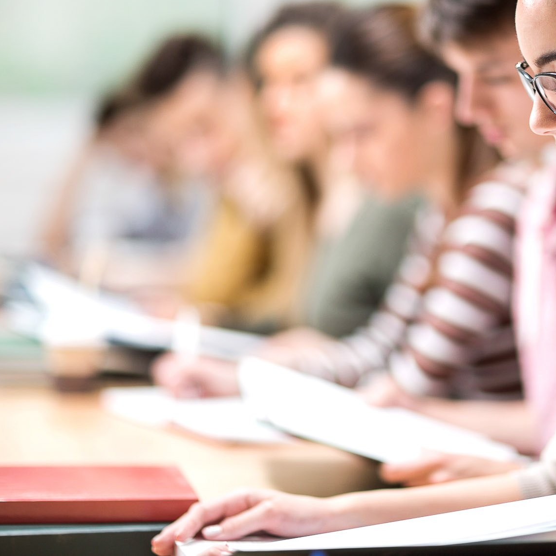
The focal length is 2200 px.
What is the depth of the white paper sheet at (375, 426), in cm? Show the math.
Endpoints: (238, 366), (517, 459)
Real span ≈ 29.9 cm
Span in the image = √((517 - 238)² + (459 - 366)²) = 294 px
Distance = focal length × real span / span in the image = 2200 × 29.9 / 294 = 223.7 cm
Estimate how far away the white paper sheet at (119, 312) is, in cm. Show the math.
Endpoints: (22, 271), (257, 349)
Real span ≈ 33.8 cm
Span in the image = √((257 - 22)² + (349 - 271)²) = 248 px
Distance = focal length × real span / span in the image = 2200 × 33.8 / 248 = 299.8 cm
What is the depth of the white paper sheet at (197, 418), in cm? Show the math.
Endpoints: (107, 408), (285, 434)
Real span ≈ 20.5 cm
Span in the image = √((285 - 107)² + (434 - 408)²) = 180 px
Distance = focal length × real span / span in the image = 2200 × 20.5 / 180 = 250.6 cm
